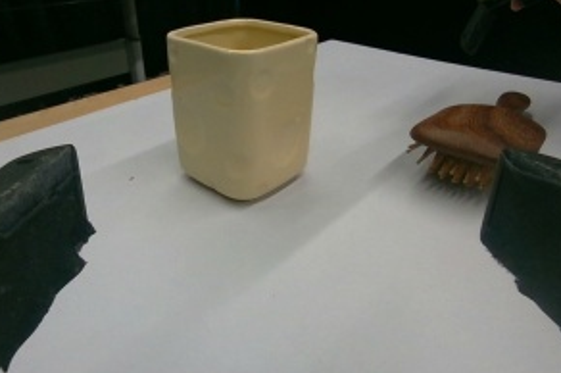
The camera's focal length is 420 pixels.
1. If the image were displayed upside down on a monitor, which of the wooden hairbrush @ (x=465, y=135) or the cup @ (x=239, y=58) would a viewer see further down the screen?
The cup.
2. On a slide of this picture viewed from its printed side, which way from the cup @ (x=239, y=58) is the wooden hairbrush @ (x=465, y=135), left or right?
Right.
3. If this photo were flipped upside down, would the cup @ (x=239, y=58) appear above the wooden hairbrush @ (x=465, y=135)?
No.
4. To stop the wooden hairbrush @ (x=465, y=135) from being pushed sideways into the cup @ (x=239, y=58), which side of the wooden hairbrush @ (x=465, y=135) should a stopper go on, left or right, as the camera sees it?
Left.
